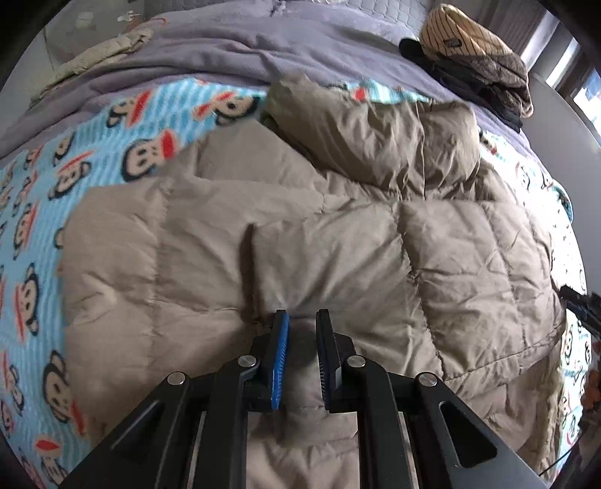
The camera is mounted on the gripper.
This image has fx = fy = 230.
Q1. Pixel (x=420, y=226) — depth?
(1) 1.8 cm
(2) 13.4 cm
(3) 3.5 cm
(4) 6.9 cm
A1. (2)

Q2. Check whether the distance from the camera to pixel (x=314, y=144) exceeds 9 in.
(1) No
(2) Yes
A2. (1)

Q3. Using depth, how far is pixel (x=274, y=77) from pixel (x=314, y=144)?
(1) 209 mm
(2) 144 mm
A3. (1)

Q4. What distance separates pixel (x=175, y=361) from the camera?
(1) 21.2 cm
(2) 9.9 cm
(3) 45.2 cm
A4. (2)

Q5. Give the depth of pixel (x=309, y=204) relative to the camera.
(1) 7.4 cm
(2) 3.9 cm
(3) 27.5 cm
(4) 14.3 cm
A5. (4)

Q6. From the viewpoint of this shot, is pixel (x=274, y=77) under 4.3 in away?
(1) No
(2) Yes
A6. (1)

